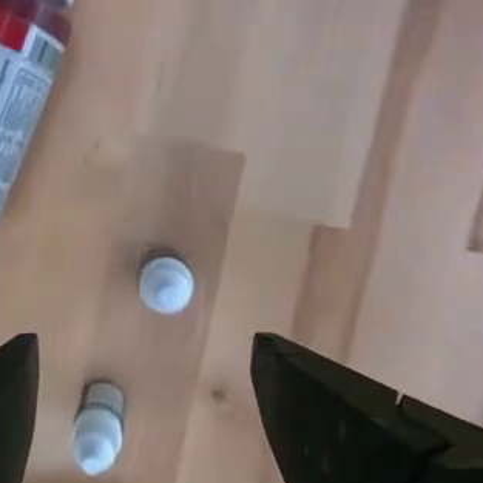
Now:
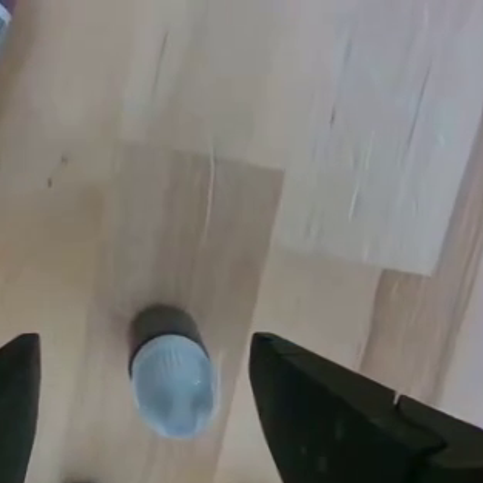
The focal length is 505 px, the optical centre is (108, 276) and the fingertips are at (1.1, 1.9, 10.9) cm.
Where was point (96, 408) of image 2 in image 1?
[112, 321]
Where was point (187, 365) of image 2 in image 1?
[180, 284]
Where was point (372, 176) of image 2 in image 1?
[305, 159]
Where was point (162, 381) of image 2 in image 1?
[162, 294]
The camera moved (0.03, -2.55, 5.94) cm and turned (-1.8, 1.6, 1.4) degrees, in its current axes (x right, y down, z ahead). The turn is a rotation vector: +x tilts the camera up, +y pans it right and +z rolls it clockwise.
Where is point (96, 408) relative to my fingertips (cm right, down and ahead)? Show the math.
Match in image 1: (112, 321)
Lens distortion: small
Without the rotation = (112, 321) rotated by (1.8, -1.6, -1.4) degrees = (99, 305)
Shift in y = 305 - 408 = -103 px
Pixels from centre = 305 - 276 = 29 px
Depth = (focal length · move down - pixels from centre · move ahead) / shift = (505 · (-2.55) - 29 · 5.94) / (-103) = (-1287.75 - 172.26) / (-103) = -1460.01 / (-103) = 14.2 cm
Right of the camera = (x - centre x) · depth / focal length = (96 - 108) · 14.2 / 505 = -0.3 cm
Down from the camera = (y - centre y) · depth / focal length = (408 - 276) · 14.2 / 505 = 3.7 cm
From the fingertips = (right, down, depth) - fingertips = (-0.3, 3.7, 14.2) - (1.1, 1.9, 10.9) = (-1.4, 1.8, 3.3) cm
Is that point where the fingertips would close? no
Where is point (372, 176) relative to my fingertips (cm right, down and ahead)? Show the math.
Match in image 1: (305, 159)
Lens distortion: small
Without the rotation = (305, 159) rotated by (1.8, -1.6, -1.4) degrees = (287, 139)
Shift in x = 287 - 372 = -85 px
Pixels from centre = 287 - 108 = 179 px
Depth = (focal length · move right - pixels from centre · move ahead) / shift = (505 · 0.03 - 179 · 5.94) / (-85) = (15.15 - 1063.26) / (-85) = -1048.11 / (-85) = 12.3 cm
Right of the camera = (x - centre x) · depth / focal length = (372 - 108) · 12.3 / 505 = 6.4 cm
Down from the camera = (y - centre y) · depth / focal length = (176 - 276) · 12.3 / 505 = -2.4 cm
From the fingertips = (right, down, depth) - fingertips = (6.4, -2.4, 12.3) - (1.1, 1.9, 10.9) = (5.3, -4.3, 1.4) cm
Is that point where the fingertips would close? no
